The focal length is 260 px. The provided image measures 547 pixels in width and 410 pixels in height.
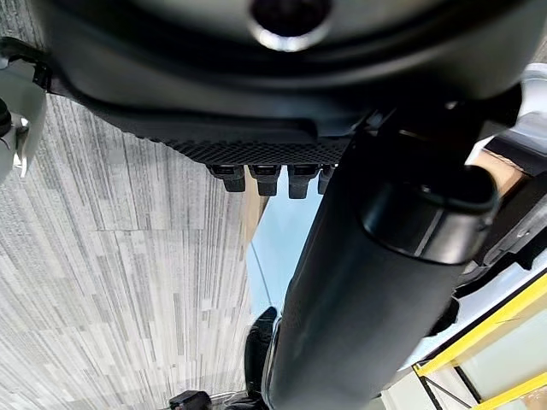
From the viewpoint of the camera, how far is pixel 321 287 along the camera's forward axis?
0.199 feet

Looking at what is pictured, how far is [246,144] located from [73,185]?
69.9cm

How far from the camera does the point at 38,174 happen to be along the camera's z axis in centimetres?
54.5

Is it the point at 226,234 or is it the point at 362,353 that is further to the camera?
the point at 226,234

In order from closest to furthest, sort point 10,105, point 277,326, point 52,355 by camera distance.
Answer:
point 277,326 → point 10,105 → point 52,355

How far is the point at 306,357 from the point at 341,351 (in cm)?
1.1

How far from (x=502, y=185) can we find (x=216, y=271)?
2.611 ft

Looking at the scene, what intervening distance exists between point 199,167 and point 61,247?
43.4 centimetres

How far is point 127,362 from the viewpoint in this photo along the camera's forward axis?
1.09 m

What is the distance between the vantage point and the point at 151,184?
24.72 inches

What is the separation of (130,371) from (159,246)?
2.566 ft

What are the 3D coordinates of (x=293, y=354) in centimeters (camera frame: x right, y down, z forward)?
(0.2, 4.0, 7.4)

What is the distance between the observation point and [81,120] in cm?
50.5

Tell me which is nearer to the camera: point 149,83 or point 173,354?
point 149,83

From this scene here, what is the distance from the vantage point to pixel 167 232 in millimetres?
735

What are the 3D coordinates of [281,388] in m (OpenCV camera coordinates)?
(-0.002, 0.055, 0.082)

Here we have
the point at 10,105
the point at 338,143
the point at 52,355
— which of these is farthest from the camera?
the point at 52,355

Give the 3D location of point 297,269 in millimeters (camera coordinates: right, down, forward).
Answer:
(3, 16, 75)

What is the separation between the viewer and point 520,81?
42 mm

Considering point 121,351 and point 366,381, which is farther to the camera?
point 121,351

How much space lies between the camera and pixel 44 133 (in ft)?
1.64

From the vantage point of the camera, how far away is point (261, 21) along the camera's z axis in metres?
0.04

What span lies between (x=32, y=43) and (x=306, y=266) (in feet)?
2.02
